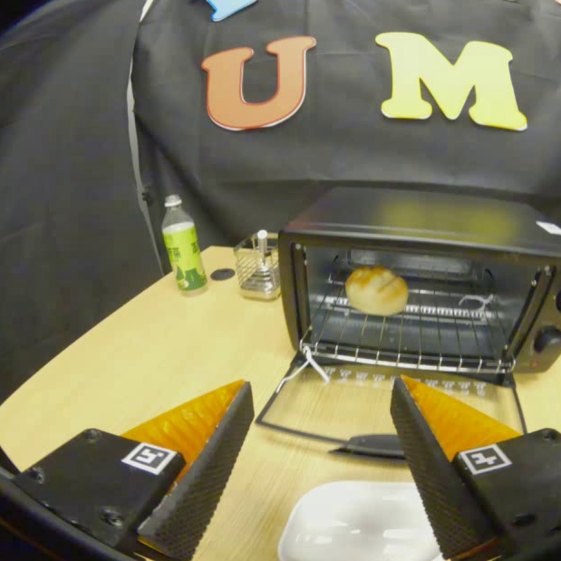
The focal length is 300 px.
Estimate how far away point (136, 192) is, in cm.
70.7
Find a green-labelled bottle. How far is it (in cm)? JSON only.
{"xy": [178, 226], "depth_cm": 45.3}
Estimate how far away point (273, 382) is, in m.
0.332
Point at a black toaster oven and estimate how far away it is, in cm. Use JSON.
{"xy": [500, 275], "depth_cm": 34.7}
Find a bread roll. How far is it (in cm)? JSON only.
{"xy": [375, 286], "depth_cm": 32.7}
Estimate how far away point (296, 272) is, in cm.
29.7
